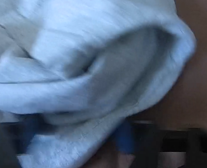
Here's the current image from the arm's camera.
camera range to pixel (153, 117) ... 14.9 centimeters
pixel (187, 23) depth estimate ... 18.6 centimeters
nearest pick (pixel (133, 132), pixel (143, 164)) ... pixel (143, 164)
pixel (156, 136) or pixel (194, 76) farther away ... pixel (194, 76)
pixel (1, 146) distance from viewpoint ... 7.2 centimeters
